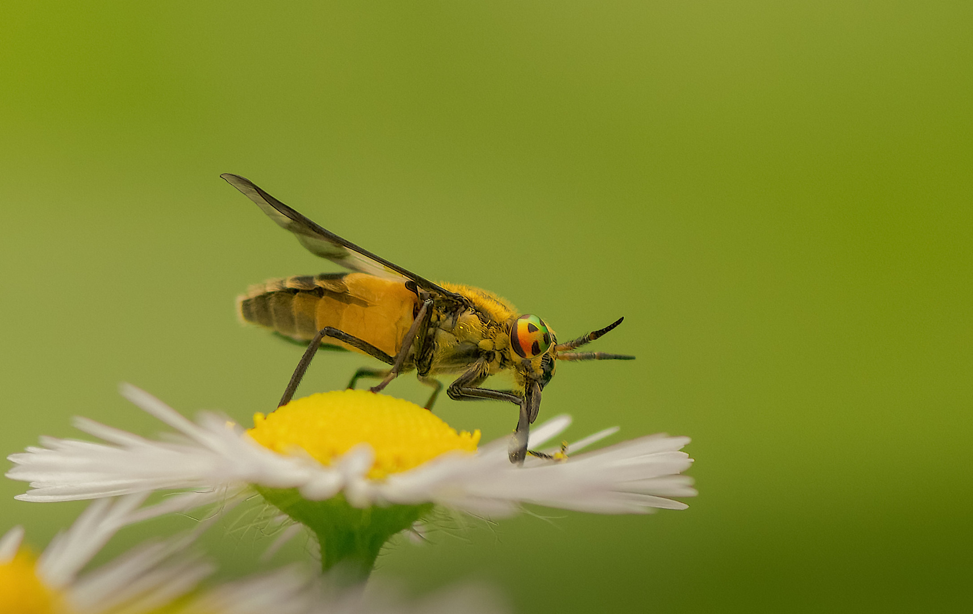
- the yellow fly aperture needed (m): 0.004
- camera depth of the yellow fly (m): 0.043
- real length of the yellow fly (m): 0.015
